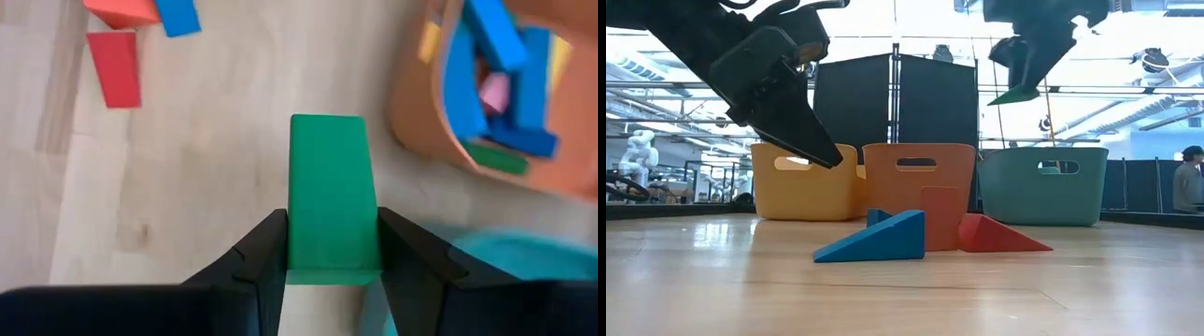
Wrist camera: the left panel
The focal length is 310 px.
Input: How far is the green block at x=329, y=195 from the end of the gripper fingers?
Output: 1.2 cm
